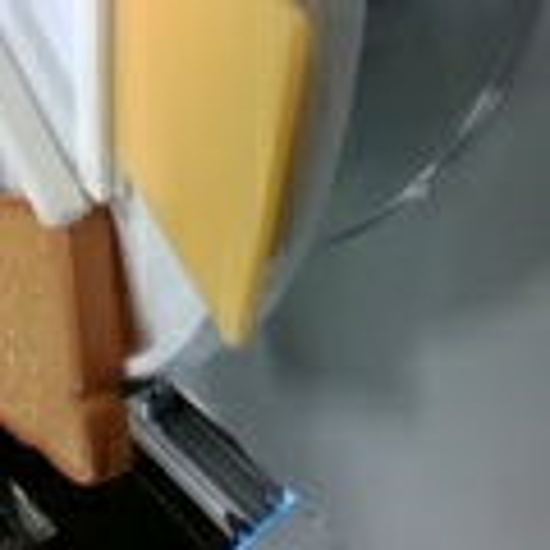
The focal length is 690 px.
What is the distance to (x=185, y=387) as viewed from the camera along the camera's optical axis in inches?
15.23

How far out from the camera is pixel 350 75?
119 millimetres

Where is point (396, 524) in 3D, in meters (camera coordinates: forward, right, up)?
(0.284, 0.040, -0.093)

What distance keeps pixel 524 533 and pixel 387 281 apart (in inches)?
3.80

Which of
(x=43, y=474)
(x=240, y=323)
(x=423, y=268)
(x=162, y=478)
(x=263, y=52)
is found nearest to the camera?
(x=263, y=52)

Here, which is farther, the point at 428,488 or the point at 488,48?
the point at 428,488

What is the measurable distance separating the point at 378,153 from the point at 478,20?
0.052m

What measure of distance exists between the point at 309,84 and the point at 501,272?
117mm

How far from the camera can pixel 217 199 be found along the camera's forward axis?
0.413ft

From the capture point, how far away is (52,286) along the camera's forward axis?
7.60 inches

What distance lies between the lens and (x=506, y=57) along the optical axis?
185 millimetres

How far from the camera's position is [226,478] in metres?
0.710

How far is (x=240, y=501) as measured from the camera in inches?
27.10

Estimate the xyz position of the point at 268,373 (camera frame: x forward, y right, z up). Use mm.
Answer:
(323, -14, -36)

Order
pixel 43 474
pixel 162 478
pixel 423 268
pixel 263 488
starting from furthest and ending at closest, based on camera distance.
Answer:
1. pixel 43 474
2. pixel 162 478
3. pixel 263 488
4. pixel 423 268

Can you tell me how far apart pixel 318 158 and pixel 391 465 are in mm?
178

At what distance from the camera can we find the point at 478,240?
215mm

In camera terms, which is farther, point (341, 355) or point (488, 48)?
point (341, 355)

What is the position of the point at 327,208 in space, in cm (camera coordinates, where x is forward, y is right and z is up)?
(25.0, 1.1, 3.2)

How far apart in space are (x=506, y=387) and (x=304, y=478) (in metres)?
0.133

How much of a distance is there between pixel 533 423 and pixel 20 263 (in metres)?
0.165

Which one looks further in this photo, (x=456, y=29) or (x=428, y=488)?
(x=428, y=488)

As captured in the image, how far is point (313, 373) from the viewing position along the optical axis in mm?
297
